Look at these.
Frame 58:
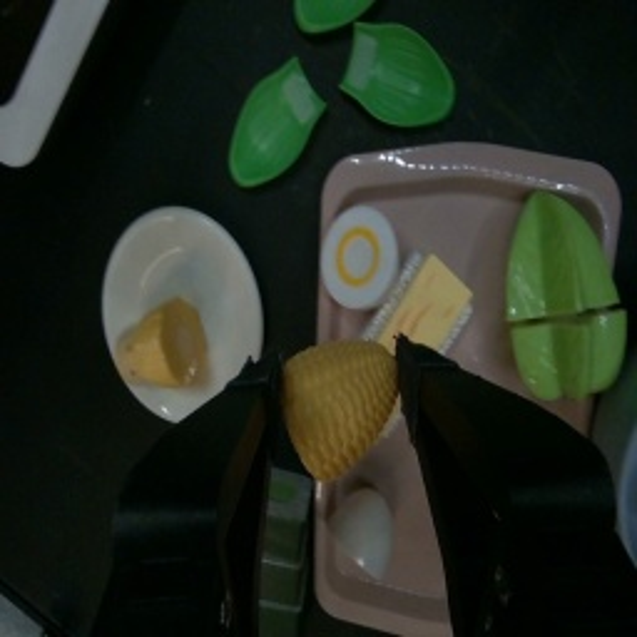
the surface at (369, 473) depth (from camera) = 246 mm.
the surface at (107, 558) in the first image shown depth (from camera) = 307 mm.
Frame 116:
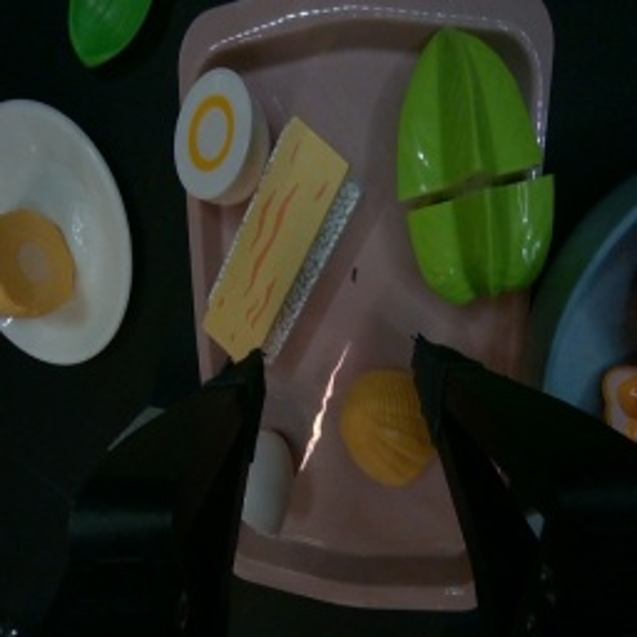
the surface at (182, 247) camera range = 208 mm.
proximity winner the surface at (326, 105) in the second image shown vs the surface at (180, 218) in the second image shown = The surface at (326, 105) in the second image shown.
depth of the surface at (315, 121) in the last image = 172 mm.
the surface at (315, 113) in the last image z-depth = 171 mm.
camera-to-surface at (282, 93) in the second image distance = 172 mm.
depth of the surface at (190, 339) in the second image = 217 mm.
